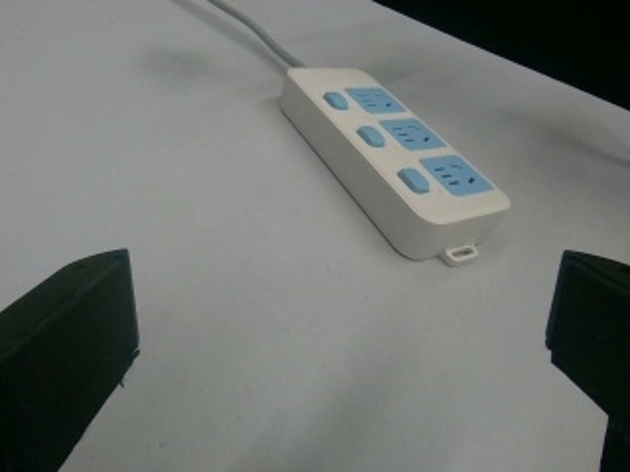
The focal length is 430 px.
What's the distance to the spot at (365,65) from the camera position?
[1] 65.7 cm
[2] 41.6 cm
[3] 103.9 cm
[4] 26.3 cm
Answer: [2] 41.6 cm
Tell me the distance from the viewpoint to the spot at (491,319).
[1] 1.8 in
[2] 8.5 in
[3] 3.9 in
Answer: [2] 8.5 in
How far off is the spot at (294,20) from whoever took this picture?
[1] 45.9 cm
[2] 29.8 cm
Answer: [1] 45.9 cm
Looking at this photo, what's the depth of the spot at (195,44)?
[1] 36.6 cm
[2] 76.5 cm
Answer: [1] 36.6 cm
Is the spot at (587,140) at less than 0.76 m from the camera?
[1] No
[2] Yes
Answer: [2] Yes
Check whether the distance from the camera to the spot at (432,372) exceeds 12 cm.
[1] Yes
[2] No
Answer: [1] Yes
